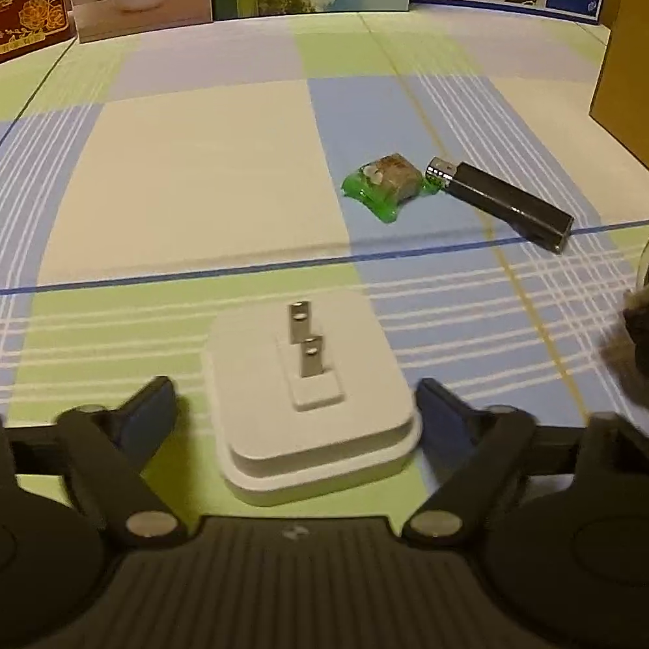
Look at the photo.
The width of the white square plug adapter is 57 millimeters.
In this image, the depth of the white square plug adapter is roughly 132 millimeters.
